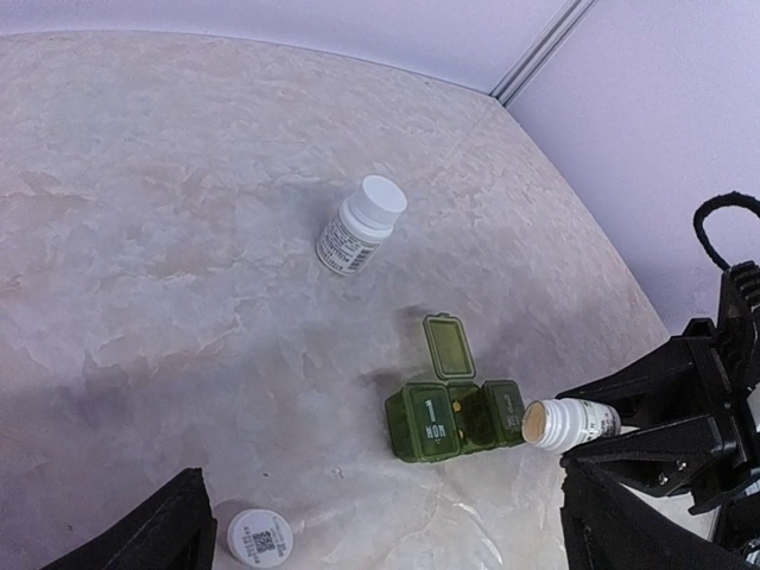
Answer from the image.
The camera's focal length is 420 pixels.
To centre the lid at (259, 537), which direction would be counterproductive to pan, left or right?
Right.

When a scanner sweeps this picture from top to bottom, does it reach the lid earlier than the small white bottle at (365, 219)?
No.

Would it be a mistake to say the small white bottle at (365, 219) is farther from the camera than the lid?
No.

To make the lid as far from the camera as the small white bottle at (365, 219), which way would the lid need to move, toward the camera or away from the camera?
Away from the camera.

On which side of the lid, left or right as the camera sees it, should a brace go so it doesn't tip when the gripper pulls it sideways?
Right.

